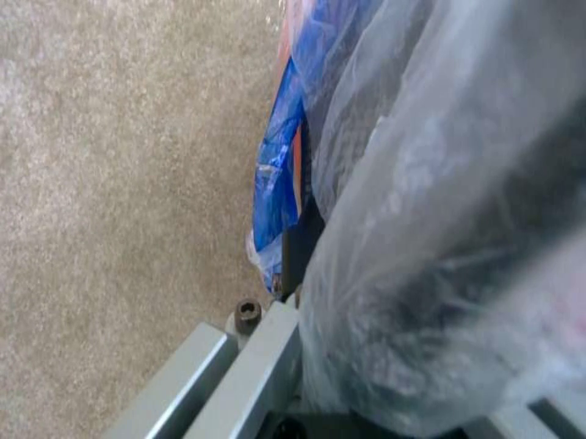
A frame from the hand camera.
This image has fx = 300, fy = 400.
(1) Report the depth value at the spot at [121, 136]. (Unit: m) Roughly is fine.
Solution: 0.30 m
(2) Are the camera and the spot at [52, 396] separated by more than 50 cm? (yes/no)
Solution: no
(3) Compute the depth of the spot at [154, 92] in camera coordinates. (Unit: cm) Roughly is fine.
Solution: 31 cm
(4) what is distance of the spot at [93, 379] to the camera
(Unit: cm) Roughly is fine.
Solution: 27 cm
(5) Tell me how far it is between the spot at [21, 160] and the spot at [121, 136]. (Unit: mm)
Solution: 92 mm
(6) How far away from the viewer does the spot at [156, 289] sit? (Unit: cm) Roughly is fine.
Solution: 29 cm
